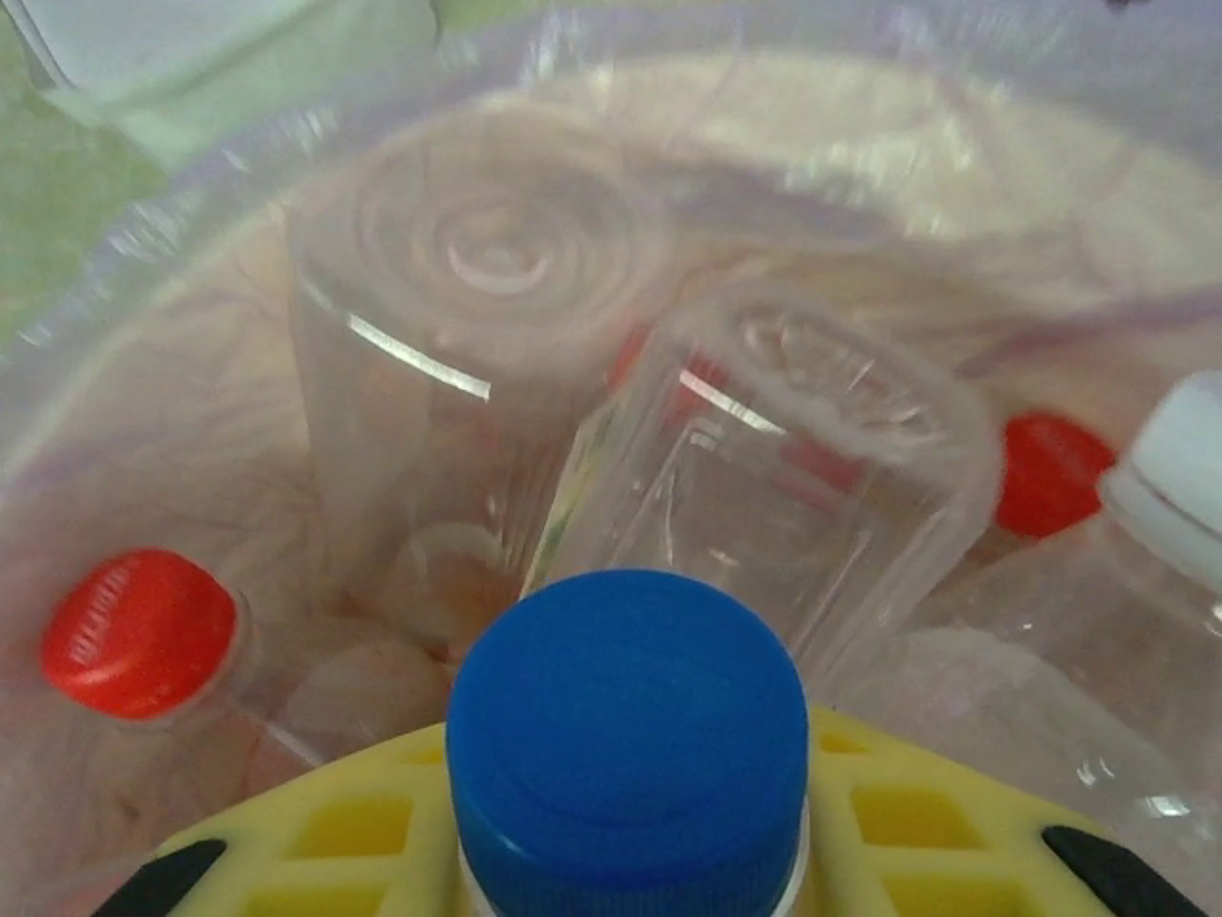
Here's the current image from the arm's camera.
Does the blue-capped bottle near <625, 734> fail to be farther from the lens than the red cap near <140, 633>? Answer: Yes
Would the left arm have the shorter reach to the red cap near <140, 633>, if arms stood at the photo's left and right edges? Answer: Yes
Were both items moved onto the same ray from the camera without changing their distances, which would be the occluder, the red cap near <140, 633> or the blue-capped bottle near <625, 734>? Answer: The blue-capped bottle
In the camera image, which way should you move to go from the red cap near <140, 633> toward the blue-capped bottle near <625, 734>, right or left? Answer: Right
